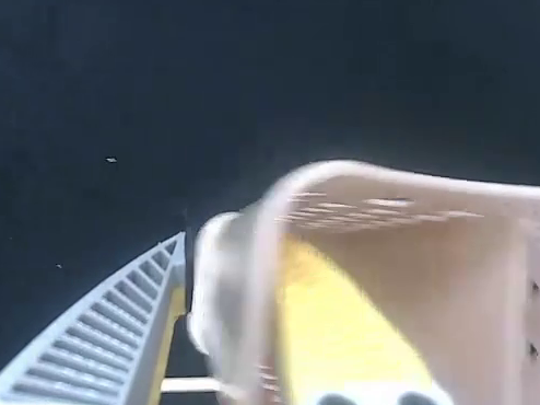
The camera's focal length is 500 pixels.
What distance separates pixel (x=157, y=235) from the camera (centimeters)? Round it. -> 25 cm.
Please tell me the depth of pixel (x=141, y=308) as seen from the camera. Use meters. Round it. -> 0.10 m.
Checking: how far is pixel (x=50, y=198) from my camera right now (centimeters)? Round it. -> 24 cm.
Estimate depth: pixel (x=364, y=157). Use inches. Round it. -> 11 in.
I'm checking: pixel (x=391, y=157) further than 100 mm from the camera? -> Yes.
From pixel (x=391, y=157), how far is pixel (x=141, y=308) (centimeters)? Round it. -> 21 cm.
